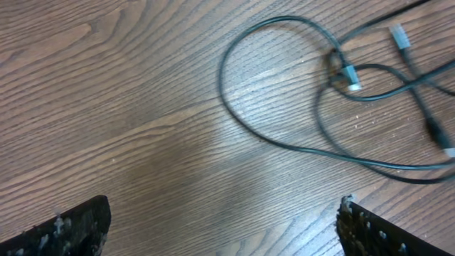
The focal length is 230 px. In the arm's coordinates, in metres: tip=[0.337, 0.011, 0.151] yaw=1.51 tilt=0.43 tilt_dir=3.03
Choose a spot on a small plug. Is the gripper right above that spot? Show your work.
Small plug: pixel (350, 73)
Going straight down, the gripper lands at: (223, 156)
Error right in the picture ≈ 0.137 m
Error up in the picture ≈ 0.091 m
Picture right, in the arm's axes = (cos(yaw), sin(yaw)) = (cos(1.51), sin(1.51)) = (0.061, 0.998)
Picture up, in the arm's axes = (-sin(yaw), cos(yaw)) = (-0.998, 0.061)
Move = error right · picture right + error up · picture up = 0.137 · (0.061, 0.998) + 0.091 · (-0.998, 0.061) = (-0.082, 0.142) m
New position = tip + move = (0.337, 0.011) + (-0.082, 0.142) = (0.255, 0.153) m
Length of the move = √((-0.082)² + 0.142²) = 0.164 m
Lined up (within 0.02 m)? 0.164 ≥ 0.02, so no
